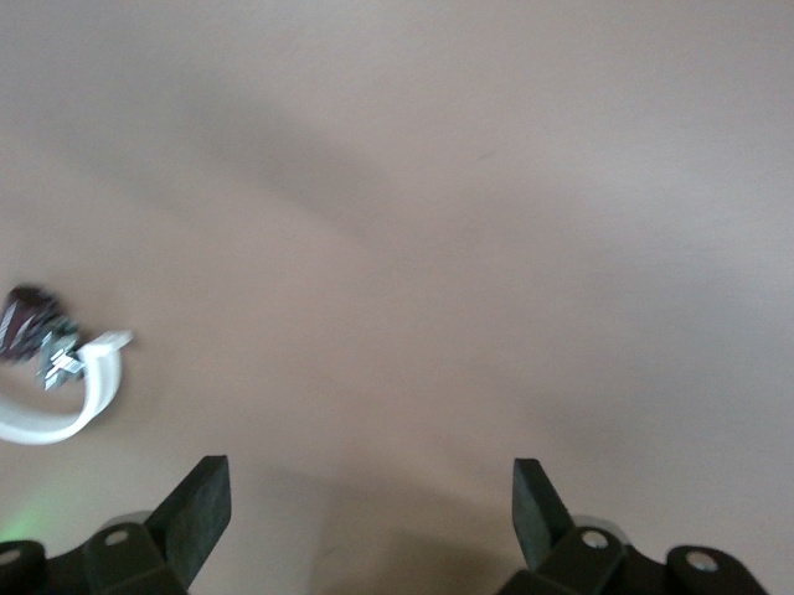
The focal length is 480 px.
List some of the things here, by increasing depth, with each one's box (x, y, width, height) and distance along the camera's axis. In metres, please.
- dark brown wrapped candy: [0, 285, 61, 77]; 0.361 m
- white curved plastic object: [0, 331, 133, 114]; 0.374 m

